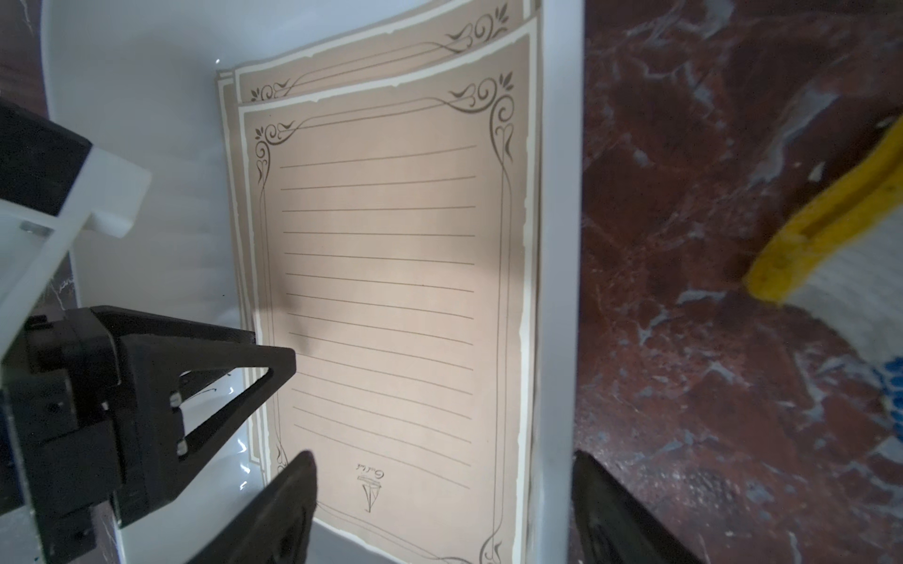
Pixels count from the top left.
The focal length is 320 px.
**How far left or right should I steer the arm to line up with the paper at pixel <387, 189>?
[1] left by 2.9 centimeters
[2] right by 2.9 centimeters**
[1] left by 2.9 centimeters

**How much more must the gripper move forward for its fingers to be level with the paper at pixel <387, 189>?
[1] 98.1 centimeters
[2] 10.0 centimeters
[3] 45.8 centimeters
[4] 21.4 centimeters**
[2] 10.0 centimeters

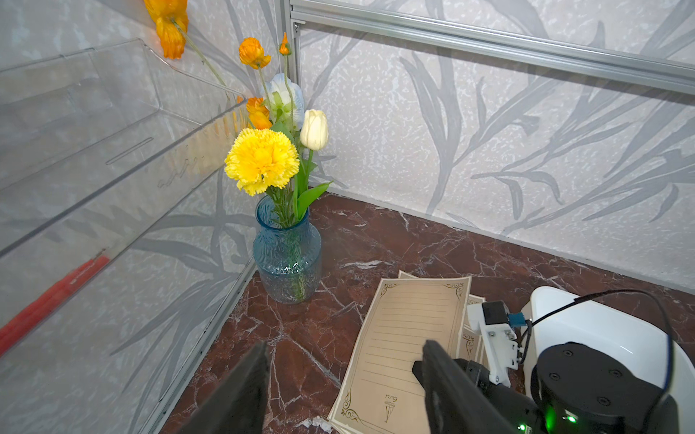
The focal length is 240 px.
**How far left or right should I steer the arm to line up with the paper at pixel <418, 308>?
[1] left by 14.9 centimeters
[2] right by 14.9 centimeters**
[2] right by 14.9 centimeters

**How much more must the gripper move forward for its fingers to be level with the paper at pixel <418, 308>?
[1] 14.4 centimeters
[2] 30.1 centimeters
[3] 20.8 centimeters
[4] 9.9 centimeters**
[2] 30.1 centimeters

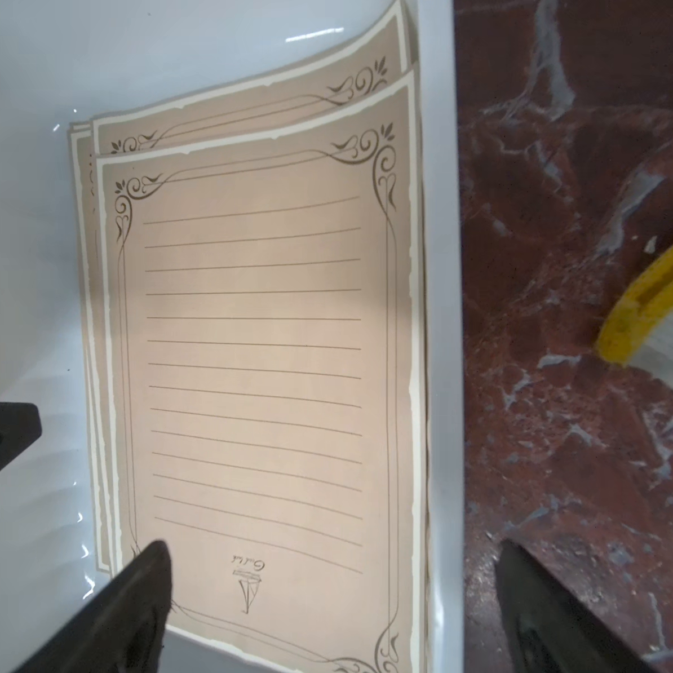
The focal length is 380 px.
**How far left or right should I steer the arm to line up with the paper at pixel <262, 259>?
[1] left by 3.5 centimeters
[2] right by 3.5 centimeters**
[1] left by 3.5 centimeters

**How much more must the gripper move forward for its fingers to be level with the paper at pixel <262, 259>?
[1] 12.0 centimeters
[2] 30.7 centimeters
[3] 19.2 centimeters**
[1] 12.0 centimeters

